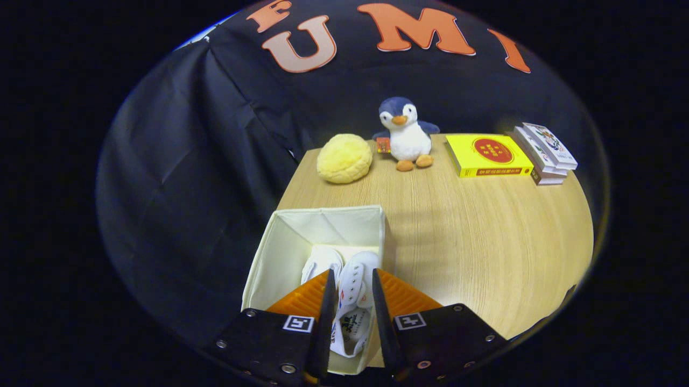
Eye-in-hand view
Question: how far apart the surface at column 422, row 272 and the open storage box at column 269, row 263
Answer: ~28.4cm.

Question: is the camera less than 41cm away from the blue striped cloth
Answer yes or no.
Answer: There isn't a blue striped cloth in this view.

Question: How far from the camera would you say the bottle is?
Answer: No bottle in view, so I can't say.

